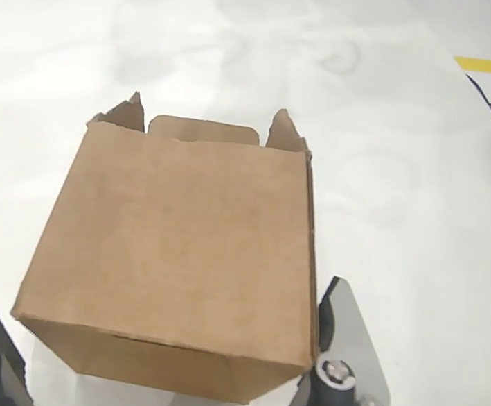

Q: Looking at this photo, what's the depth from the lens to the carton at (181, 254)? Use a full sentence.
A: The photo places the carton at (181, 254) at a depth of 98mm.
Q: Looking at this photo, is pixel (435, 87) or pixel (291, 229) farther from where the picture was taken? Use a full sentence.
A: Out of pixel (435, 87) and pixel (291, 229), the one further from the camera is pixel (435, 87).
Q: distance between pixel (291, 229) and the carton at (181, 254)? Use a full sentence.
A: The distance separating pixel (291, 229) and the carton at (181, 254) is roughly 36mm.
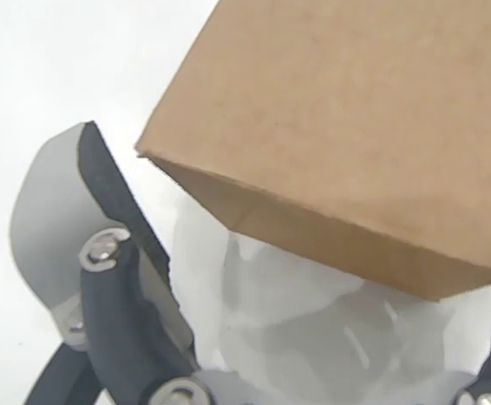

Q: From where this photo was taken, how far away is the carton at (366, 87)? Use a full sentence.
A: The distance from the camera to the carton at (366, 87) is 89mm.
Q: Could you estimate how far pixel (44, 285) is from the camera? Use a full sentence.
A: By my estimate, pixel (44, 285) is 88mm from the camera.
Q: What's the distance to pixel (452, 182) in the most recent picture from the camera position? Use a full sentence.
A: Relative to the camera, pixel (452, 182) in the most recent picture sits at a depth of 81mm.
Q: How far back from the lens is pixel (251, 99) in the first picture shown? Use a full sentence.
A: The estimated depth of pixel (251, 99) in the first picture shown from the camera is 293mm.
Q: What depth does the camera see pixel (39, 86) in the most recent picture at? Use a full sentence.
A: Along the camera's viewing axis, pixel (39, 86) in the most recent picture is 213mm out.
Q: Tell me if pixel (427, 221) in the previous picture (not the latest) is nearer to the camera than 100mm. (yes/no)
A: No.
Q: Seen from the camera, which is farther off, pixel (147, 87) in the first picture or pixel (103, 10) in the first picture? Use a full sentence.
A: Of pixel (147, 87) in the first picture and pixel (103, 10) in the first picture, the one sitting further away is pixel (103, 10) in the first picture.
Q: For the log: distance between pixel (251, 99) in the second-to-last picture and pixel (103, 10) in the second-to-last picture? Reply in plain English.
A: Straight-line distance, pixel (251, 99) in the second-to-last picture to pixel (103, 10) in the second-to-last picture: 199mm.
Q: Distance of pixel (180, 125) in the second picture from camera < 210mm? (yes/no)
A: Yes.
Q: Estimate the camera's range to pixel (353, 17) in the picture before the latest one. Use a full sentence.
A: The range from the camera to pixel (353, 17) in the picture before the latest one is 414mm.
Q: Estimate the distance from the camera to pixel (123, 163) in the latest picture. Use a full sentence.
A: The camera is separated from pixel (123, 163) in the latest picture by 192mm.
